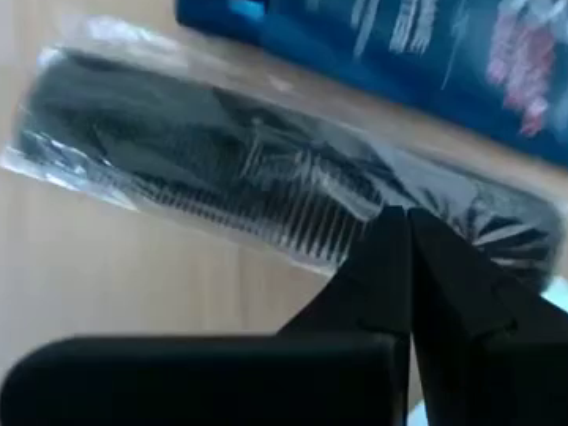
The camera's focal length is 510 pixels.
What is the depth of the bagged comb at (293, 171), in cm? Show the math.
True size ≈ 13.0 cm
Edge pixels: (34, 85), (555, 258)
Size in the image = √((555 − 34)² + (258 − 85)²) = 549 px
Distance = focal length × true size ÷ size in the image = 510 × 13.0 ÷ 549 = 12.1 cm
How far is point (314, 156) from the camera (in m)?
0.120
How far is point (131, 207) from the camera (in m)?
0.116
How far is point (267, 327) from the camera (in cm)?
11.7
